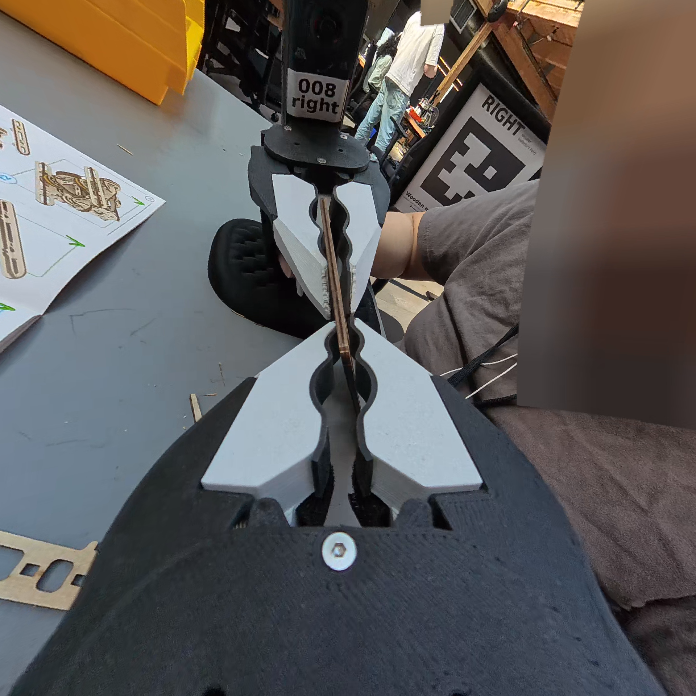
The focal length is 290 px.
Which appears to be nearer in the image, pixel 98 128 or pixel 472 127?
pixel 98 128

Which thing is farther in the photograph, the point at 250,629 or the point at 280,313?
the point at 280,313

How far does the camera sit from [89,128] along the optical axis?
0.249 metres

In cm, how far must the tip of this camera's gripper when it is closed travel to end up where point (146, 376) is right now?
12.1

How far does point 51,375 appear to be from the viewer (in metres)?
0.143

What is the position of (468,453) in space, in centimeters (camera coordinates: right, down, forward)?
(2.9, 2.6, 7.1)

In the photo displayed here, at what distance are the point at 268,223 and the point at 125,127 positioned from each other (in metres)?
0.196

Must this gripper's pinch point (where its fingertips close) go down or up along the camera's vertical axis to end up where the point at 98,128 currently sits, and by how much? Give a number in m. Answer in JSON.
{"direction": "up", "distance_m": 0.178}

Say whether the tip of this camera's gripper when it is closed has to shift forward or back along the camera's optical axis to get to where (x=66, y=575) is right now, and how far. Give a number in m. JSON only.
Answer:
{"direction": "back", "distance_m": 0.041}

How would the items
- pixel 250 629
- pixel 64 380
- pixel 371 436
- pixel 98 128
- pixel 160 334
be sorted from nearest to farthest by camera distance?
pixel 250 629, pixel 371 436, pixel 64 380, pixel 160 334, pixel 98 128

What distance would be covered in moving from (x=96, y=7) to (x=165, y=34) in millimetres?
54

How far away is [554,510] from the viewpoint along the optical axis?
2.34 inches

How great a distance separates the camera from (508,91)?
0.537 meters

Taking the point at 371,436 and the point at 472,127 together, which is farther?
the point at 472,127

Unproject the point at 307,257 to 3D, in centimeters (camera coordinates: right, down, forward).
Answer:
(-2.1, -4.7, 15.2)

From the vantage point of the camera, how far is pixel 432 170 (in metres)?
0.649

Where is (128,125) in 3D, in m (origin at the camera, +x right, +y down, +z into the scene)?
(-0.212, -0.215, 0.282)

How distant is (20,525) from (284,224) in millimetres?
170

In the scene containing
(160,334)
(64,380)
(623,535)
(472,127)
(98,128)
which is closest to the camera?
(64,380)

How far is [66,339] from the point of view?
155 mm

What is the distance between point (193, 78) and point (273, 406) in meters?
0.578

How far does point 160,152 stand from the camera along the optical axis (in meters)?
0.290

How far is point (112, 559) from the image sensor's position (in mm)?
53

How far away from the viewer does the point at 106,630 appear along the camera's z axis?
0.138ft

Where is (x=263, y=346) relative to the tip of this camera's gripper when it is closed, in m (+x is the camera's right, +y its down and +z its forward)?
(-0.067, 0.013, 0.082)

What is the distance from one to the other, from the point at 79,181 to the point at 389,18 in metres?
6.984
